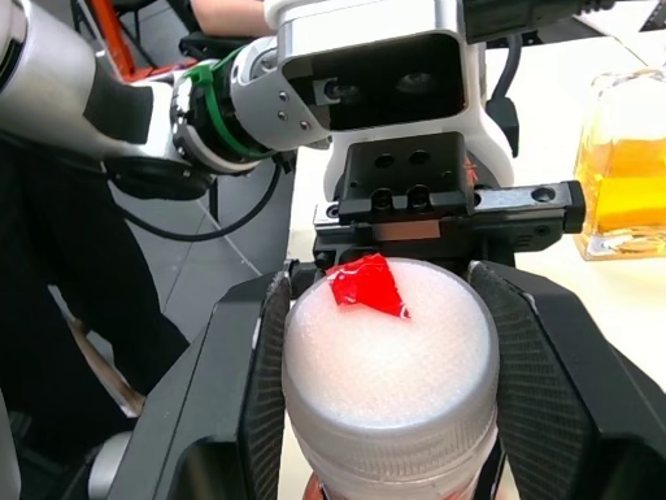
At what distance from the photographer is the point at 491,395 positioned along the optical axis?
8.2 centimetres

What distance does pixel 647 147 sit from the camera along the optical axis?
0.297 m

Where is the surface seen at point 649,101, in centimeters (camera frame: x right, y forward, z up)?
(18.2, 29.2, 8.5)

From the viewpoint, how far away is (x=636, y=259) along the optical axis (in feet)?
1.133

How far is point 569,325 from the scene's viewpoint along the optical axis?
72 millimetres

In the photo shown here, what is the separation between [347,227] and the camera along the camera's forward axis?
0.139m

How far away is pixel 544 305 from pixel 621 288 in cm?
29.7

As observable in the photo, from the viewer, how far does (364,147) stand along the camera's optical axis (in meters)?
0.149

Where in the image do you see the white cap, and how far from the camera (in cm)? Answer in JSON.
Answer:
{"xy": [390, 366], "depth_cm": 8.1}

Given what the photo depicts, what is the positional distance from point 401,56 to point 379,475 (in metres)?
0.080

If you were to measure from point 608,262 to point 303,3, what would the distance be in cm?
31.3

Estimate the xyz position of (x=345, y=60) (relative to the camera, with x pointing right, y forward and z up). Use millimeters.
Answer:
(3, 108, 40)

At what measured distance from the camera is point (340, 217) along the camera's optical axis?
139 mm

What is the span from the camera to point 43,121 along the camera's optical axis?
260 mm

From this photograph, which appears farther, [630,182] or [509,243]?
[630,182]

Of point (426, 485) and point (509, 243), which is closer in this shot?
point (426, 485)
